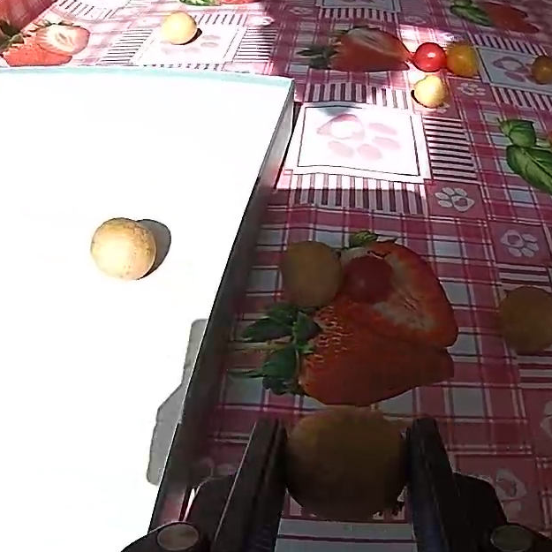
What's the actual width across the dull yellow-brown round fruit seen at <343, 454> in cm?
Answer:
2.4 cm.
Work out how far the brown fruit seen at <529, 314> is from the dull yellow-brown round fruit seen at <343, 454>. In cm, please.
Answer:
11.9 cm.
